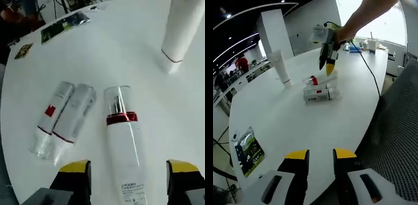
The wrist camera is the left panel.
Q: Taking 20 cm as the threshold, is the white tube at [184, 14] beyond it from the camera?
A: no
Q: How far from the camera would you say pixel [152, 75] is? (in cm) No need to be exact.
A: 20 cm
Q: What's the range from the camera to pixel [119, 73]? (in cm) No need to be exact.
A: 21 cm
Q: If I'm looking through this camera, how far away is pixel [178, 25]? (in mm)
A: 115 mm
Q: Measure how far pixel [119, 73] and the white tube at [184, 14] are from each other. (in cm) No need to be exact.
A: 14 cm
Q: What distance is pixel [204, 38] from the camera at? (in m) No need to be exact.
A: 0.22 m
